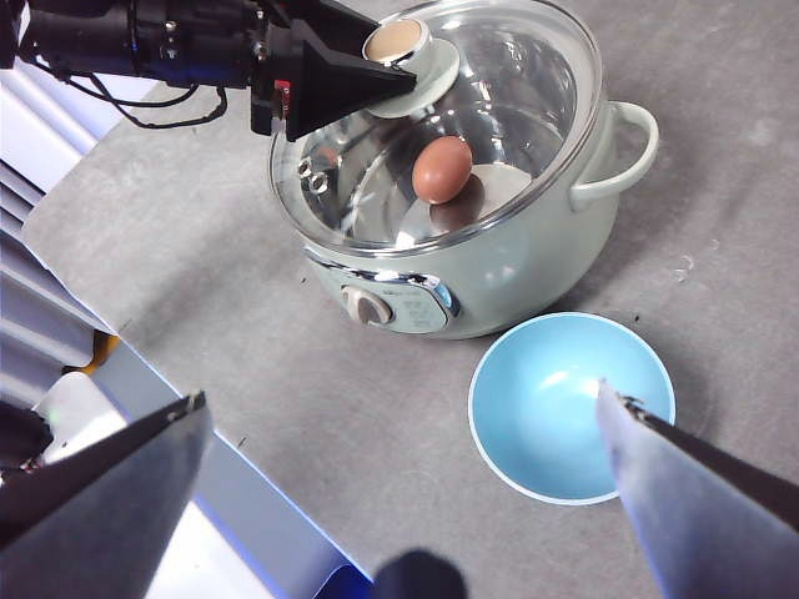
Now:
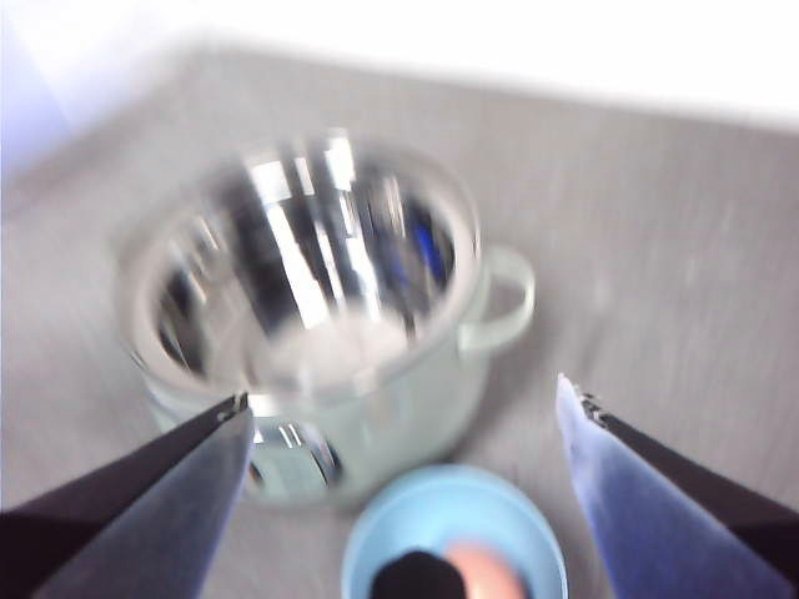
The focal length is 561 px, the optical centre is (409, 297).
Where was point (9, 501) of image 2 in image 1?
[217, 329]
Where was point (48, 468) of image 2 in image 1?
[242, 305]
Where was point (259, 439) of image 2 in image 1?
[389, 285]
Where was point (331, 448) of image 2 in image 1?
[452, 294]
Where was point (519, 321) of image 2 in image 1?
[639, 170]
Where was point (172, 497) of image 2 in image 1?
on the gripper
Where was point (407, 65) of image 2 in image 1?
out of view
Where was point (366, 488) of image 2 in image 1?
[488, 328]
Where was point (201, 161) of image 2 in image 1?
hidden
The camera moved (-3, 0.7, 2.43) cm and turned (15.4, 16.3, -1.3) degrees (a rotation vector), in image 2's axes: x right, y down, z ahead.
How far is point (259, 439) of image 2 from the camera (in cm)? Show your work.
Match in image 1: (389, 285)
Lens distortion: small
Corrected for the turn = (389, 285) rotated by (-15.4, -16.3, 1.3) degrees = (217, 441)
Shift in x = 217 - 259 = -42 px
Pixels from centre = 217 - 409 = -192 px
Depth = (focal length × move right - pixels from centre × move ahead) / shift = (561 × (-3) - (-192) × 2.43) / (-42) = (-1683 - (-466.56)) / (-42) = -1216.44 / (-42) = 29.0 cm
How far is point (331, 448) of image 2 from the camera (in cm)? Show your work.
Match in image 1: (452, 294)
Lens distortion: small
Corrected for the turn = (452, 294) rotated by (-15.4, -16.3, 1.3) degrees = (286, 450)
Shift in x = 286 - 331 = -45 px
Pixels from centre = 286 - 409 = -123 px
Depth = (focal length × move right - pixels from centre × move ahead) / shift = (561 × (-3) - (-123) × 2.43) / (-45) = (-1683 - (-298.89)) / (-45) = -1384.11 / (-45) = 30.8 cm
